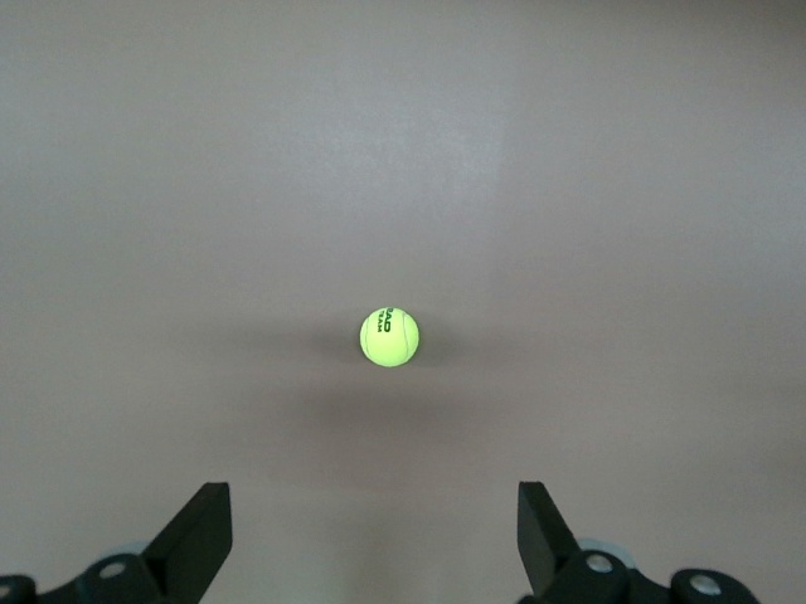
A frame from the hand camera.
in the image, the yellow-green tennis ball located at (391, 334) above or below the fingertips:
Above.
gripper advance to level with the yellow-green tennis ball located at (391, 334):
35 centimetres.
